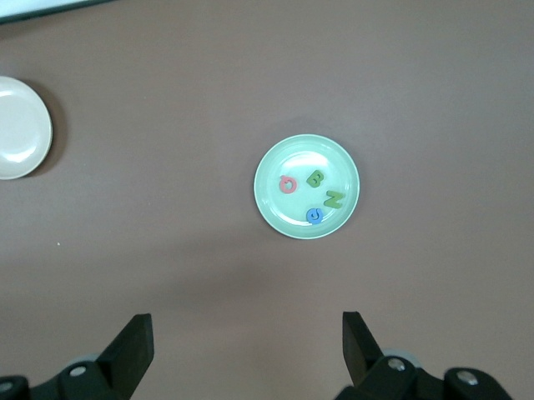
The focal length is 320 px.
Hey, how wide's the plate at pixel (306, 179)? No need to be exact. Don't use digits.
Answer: one hundred ninety-nine millimetres
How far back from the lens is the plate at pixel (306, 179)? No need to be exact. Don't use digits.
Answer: six hundred twenty-eight millimetres
